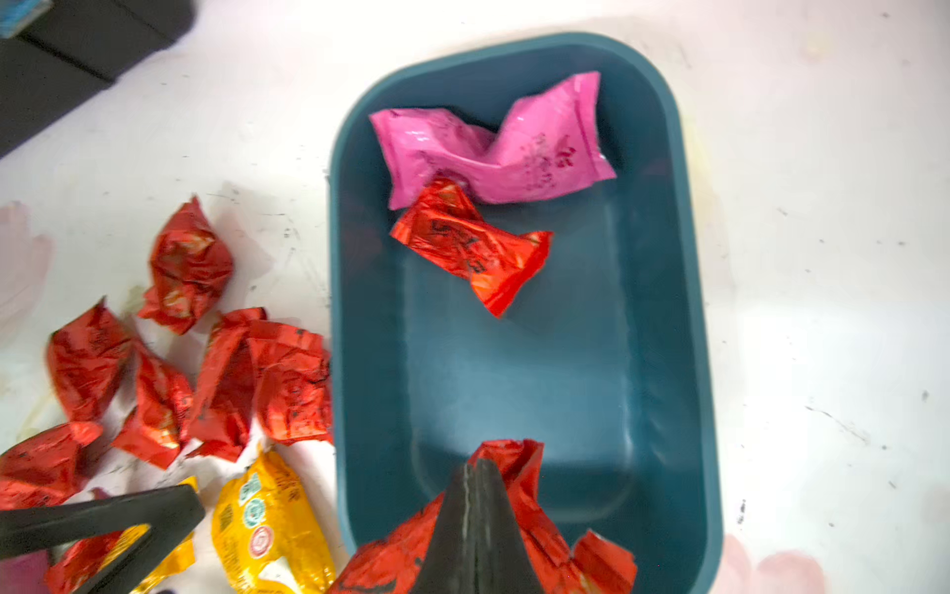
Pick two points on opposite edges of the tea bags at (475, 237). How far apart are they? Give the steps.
Physical size ≈ 7.9 cm
Opposite edges: (420, 195), (529, 279)
Size in the image = √((529 − 420)² + (279 − 195)²) = 138 px
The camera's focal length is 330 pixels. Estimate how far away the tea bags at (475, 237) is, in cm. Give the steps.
Depth = focal length × physical size ÷ size in the image = 330 × 7.9 ÷ 138 = 18.9 cm
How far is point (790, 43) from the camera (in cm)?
19.9
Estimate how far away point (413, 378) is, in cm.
22.7
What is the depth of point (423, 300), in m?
0.229
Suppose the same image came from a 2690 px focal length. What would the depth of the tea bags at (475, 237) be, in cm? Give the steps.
Depth = focal length × physical size ÷ size in the image = 2690 × 7.9 ÷ 138 = 154.0 cm
